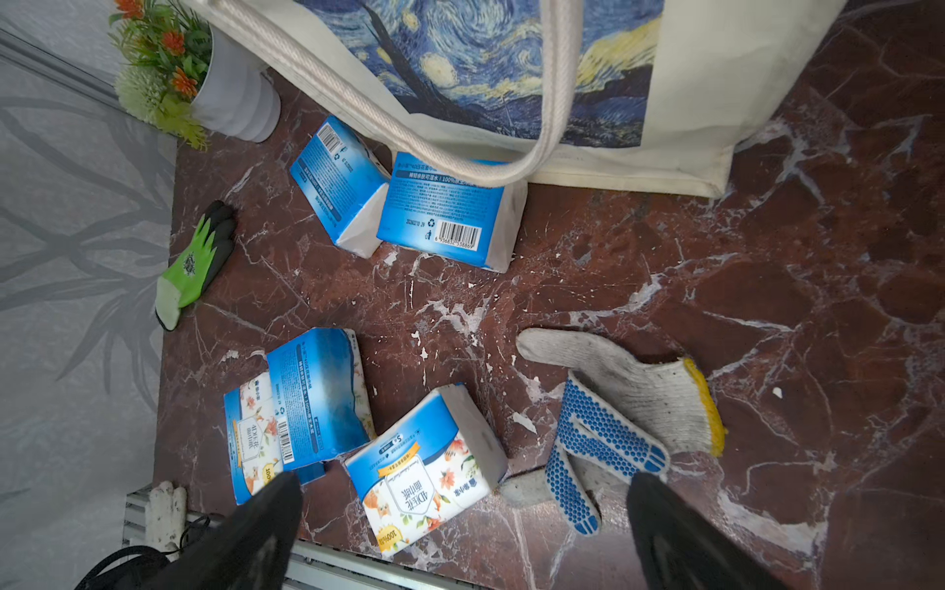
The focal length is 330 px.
To pass between the white-and-blue dotted glove and the barcode pack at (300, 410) without going around either, which side of the white-and-blue dotted glove should the fingers skim past, left or right?
left

Splitting the image down the middle and listing items per half, on which half's list, left or right, does the barcode pack appear?
left

